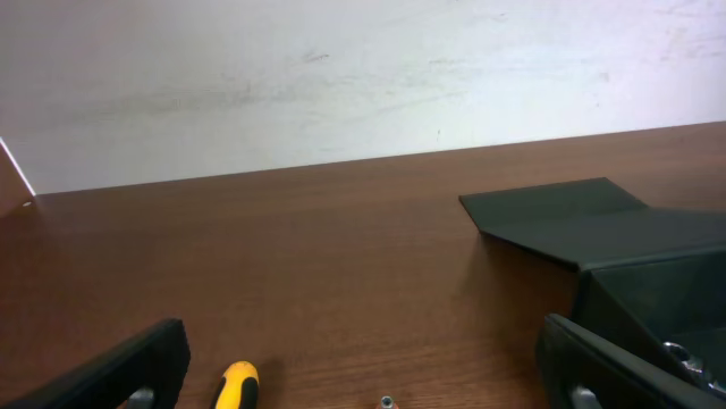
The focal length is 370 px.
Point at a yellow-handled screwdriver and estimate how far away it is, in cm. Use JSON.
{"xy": [238, 390], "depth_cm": 23.7}
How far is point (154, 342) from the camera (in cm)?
8.1
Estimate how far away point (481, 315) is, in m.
0.316
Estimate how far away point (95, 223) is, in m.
0.520
